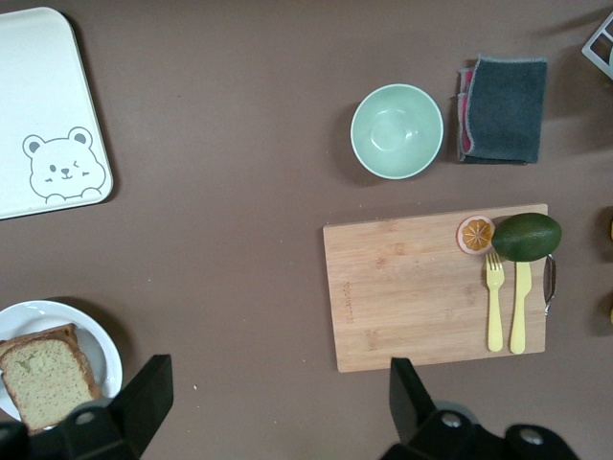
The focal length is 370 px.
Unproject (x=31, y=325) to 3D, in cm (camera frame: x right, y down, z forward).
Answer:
(-44.0, 14.9, 58.1)

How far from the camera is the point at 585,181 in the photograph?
0.537 metres

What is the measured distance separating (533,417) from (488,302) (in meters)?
0.228

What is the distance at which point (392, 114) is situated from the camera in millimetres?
508

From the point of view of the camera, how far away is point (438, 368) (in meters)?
0.595

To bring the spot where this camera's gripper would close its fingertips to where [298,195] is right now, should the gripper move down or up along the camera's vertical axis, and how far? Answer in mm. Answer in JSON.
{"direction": "up", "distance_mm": 114}

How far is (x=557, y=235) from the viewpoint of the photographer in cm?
48.2

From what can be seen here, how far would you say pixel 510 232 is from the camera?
495 millimetres

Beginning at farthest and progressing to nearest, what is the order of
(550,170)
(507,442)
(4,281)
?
(4,281)
(550,170)
(507,442)

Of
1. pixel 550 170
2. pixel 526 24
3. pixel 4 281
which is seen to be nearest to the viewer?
pixel 526 24

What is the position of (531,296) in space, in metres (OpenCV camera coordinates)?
(0.338, 0.099, 0.560)

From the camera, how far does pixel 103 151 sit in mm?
537

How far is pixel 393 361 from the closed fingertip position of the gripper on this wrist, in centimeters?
5.0

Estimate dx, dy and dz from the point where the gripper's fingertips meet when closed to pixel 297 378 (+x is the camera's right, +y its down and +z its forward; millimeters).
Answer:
(-8, 180, 440)

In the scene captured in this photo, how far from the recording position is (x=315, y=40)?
509 mm

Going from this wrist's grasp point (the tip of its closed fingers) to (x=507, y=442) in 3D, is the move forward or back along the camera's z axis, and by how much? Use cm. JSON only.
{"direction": "back", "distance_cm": 6.7}

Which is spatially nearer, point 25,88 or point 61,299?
point 25,88

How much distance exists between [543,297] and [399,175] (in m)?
0.301

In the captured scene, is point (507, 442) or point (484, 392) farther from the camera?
point (484, 392)

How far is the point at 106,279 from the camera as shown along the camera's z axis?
22.79 inches

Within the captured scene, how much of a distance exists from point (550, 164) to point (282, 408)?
1.849ft

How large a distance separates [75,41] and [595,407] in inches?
38.21

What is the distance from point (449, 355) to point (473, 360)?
0.152 feet

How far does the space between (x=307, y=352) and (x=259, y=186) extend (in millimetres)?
274

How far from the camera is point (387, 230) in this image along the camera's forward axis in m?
0.545

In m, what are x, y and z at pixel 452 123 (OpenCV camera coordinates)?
(0.205, -0.154, 0.526)
